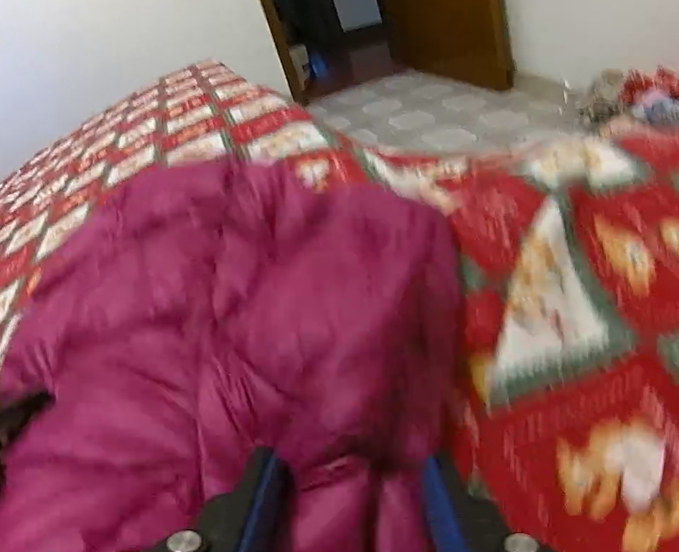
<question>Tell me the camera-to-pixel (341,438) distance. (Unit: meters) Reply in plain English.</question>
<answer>Looks like 0.11 metres.</answer>
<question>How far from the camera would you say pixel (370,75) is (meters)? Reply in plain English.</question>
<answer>The depth is 2.63 metres.</answer>
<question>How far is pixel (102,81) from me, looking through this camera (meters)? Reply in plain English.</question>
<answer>Approximately 1.82 metres.</answer>
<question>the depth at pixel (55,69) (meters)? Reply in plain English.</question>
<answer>Depth: 1.66 metres.</answer>
